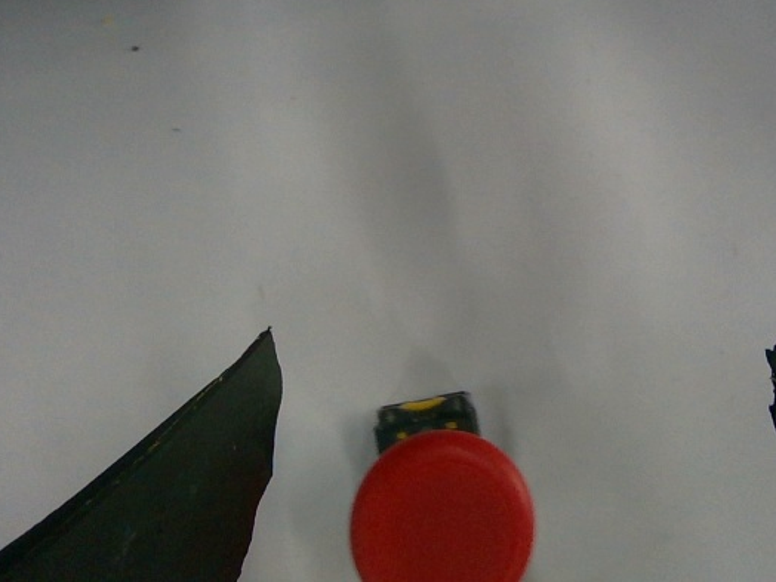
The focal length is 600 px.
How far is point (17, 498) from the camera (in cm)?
18.5
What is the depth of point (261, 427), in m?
0.091
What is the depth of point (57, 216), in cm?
19.9
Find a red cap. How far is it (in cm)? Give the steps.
Position in the image: (445, 510)
Edge pixels: (353, 505), (533, 505)
Apparent span = 533 − 353 = 180 px
True span ≈ 3.7 cm
Distance = focal length × true span ÷ apparent span = 600 × 3.7 ÷ 180 = 12.3 cm
